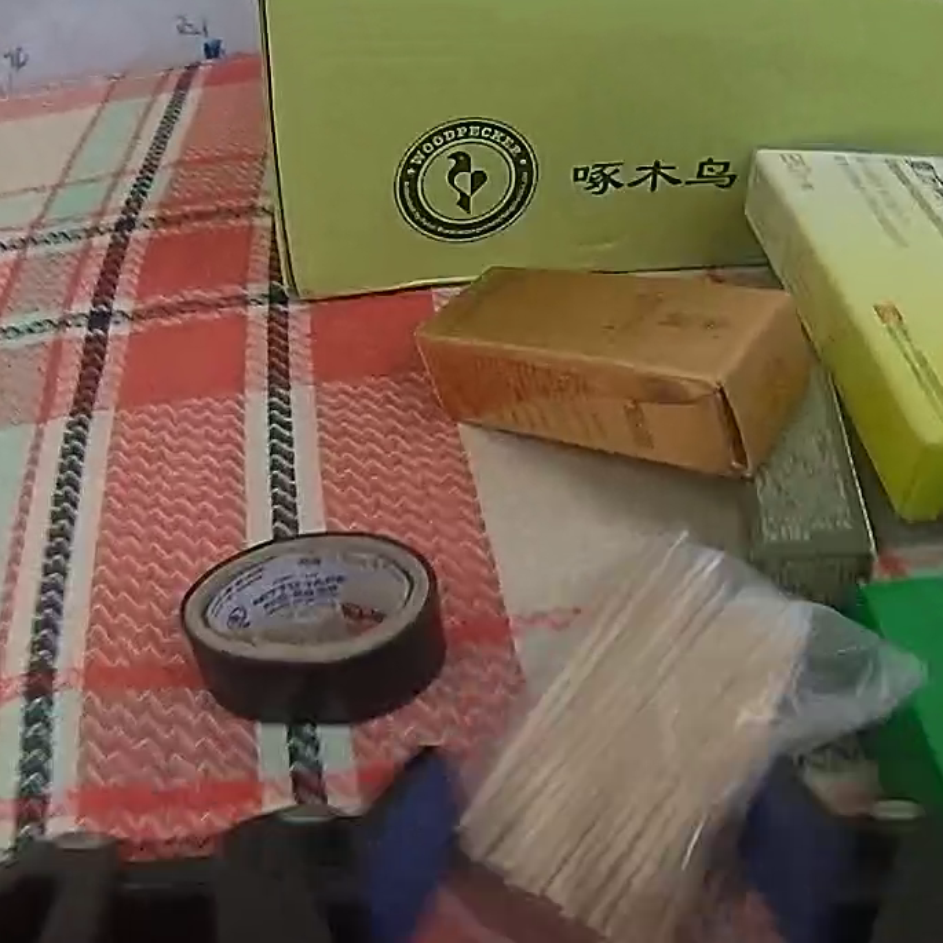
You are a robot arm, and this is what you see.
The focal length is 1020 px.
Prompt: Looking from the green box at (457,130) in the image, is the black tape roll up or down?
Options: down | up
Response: down

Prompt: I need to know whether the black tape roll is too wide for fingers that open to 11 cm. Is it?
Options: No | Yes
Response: No

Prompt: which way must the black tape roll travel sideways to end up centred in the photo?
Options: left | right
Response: right

